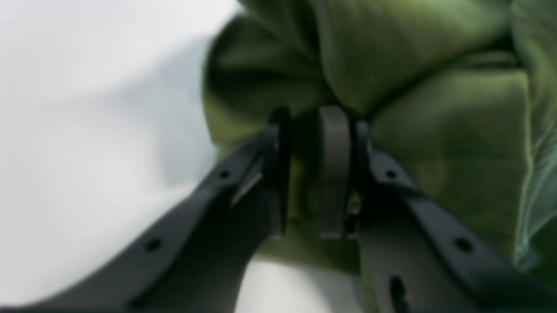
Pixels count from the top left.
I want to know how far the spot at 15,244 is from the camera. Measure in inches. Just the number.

5.5

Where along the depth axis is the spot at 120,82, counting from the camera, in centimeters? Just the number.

16.3

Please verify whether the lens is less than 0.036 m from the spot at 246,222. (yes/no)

No.

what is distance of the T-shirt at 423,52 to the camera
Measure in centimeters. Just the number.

8.7

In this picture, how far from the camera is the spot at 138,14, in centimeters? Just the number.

17.7

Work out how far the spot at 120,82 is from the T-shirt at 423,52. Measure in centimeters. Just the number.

14.6

